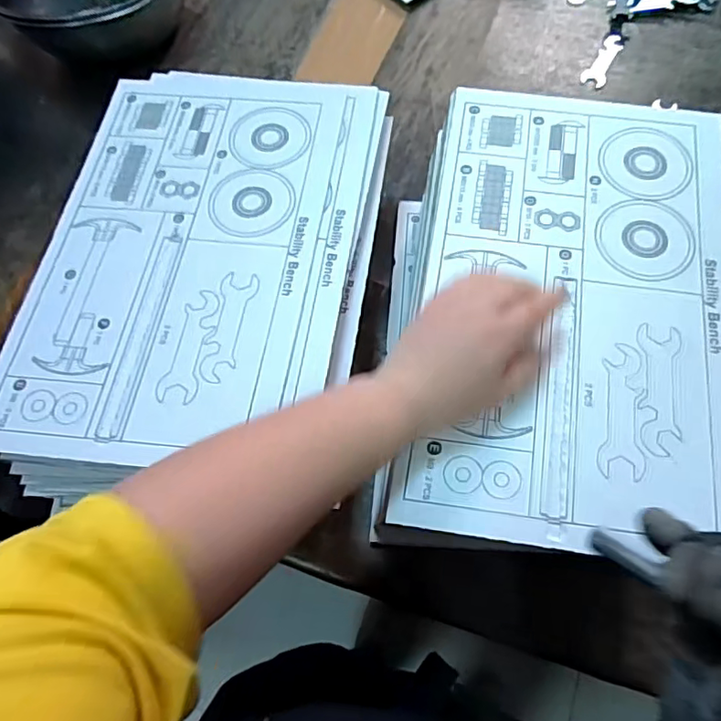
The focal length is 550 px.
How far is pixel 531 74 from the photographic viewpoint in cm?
70.1

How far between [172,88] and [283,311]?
0.288m

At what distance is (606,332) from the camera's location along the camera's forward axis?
372 mm

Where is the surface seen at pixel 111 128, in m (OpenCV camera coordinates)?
(-0.231, -0.220, 0.560)

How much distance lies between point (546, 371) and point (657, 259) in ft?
0.420

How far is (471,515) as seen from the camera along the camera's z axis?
0.334 m

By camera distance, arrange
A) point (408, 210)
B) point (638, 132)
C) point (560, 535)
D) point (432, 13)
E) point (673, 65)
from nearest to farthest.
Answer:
point (560, 535) < point (638, 132) < point (408, 210) < point (673, 65) < point (432, 13)

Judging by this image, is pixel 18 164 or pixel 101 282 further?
pixel 18 164

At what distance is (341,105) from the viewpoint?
1.757 ft

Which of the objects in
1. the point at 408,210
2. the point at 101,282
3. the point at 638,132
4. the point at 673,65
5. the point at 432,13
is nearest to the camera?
the point at 638,132

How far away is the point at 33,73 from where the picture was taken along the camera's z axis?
0.849 m

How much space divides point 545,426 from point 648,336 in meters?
0.102

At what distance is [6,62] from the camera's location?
861 millimetres

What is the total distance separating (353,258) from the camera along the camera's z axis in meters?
0.477

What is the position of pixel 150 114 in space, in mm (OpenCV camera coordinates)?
(-197, -236, 565)

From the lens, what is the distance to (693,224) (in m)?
0.398

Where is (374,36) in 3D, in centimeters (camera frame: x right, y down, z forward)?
(2.5, -43.9, 75.7)

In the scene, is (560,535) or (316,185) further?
(316,185)

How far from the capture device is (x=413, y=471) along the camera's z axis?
350 millimetres

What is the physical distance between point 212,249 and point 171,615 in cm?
31.2

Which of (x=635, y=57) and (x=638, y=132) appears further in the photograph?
(x=635, y=57)

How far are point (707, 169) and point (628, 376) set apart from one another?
0.664 feet

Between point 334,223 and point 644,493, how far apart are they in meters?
0.324
